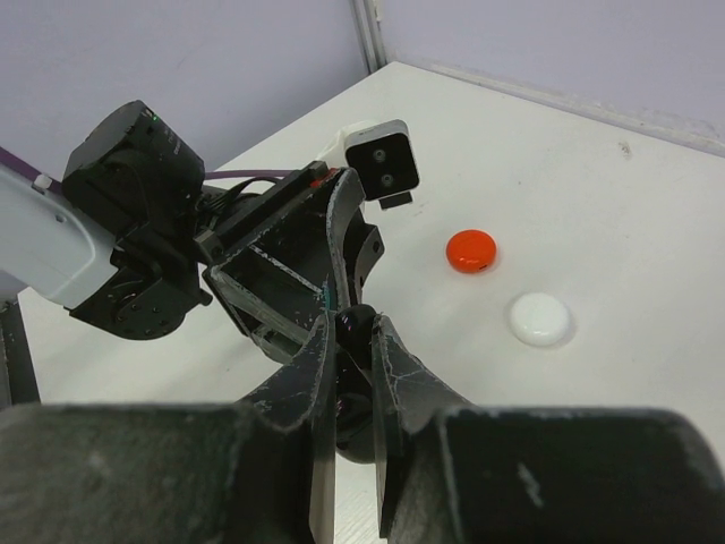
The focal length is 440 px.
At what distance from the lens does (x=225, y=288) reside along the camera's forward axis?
0.687ft

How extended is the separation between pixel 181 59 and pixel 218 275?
0.559 meters

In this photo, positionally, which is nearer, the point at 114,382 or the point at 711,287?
the point at 711,287

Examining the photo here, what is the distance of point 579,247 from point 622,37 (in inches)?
9.51

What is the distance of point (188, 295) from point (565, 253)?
34.0 centimetres

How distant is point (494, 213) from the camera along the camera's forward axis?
48.1cm

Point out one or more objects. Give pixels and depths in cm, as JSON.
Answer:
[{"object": "red round disc", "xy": [470, 251], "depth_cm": 43.3}, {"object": "earbud", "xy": [357, 326], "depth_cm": 13.9}, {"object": "white round disc", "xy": [540, 319], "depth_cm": 36.6}, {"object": "case", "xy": [360, 425], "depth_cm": 15.9}]

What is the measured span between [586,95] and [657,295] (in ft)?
0.969

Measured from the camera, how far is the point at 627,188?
459 millimetres

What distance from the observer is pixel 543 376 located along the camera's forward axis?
35.1 centimetres

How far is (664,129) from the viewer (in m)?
0.488

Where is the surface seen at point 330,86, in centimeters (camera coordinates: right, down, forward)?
(-5.8, -33.8, 79.7)

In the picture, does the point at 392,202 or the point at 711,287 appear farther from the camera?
the point at 711,287

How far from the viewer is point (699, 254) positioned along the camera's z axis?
0.389 m

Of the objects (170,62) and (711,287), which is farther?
(170,62)

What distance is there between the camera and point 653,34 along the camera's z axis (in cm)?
44.5

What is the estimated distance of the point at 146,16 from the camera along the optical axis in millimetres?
581

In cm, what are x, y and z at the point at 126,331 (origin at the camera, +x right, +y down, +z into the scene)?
(-16.2, 4.0, 30.2)
